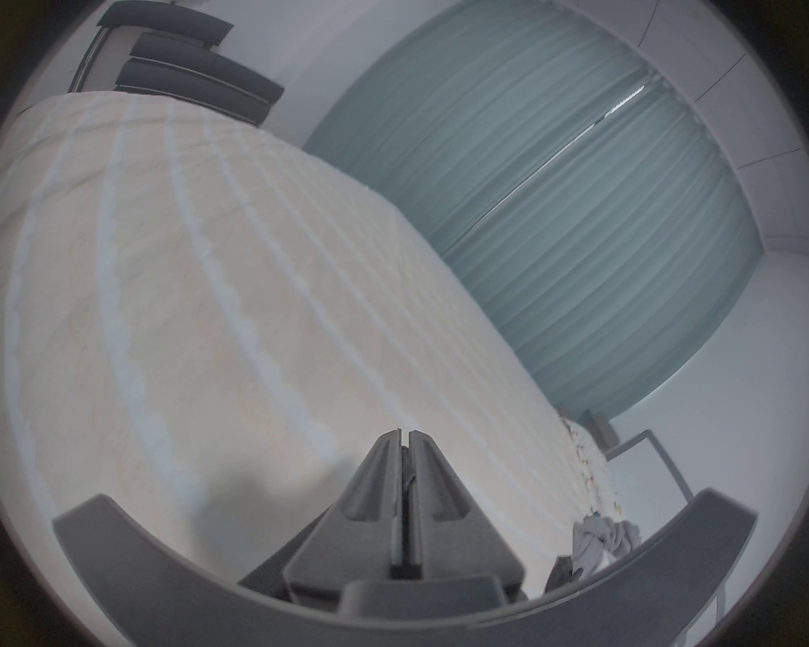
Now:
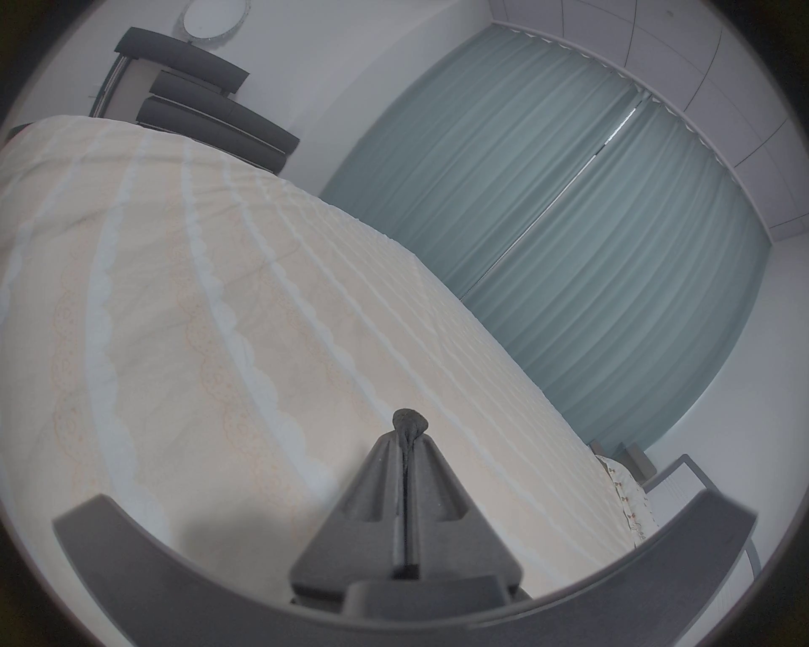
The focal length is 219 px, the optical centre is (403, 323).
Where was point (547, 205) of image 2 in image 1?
[538, 167]
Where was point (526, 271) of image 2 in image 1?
[510, 231]
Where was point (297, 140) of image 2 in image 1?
[282, 89]
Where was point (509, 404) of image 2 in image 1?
[470, 349]
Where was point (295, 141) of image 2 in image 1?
[279, 89]
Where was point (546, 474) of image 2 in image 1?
[497, 414]
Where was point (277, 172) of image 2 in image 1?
[259, 122]
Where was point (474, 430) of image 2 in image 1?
[422, 360]
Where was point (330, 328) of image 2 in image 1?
[292, 260]
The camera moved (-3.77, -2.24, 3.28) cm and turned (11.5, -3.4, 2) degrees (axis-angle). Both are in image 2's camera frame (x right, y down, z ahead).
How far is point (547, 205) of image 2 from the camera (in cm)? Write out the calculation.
Same point in image 1: (538, 167)
Lens distortion: too large to triangulate
Depth ~ 109.0 cm
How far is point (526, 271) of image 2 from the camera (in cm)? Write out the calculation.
Same point in image 1: (510, 231)
Lens distortion: too large to triangulate
Depth ~ 119.0 cm
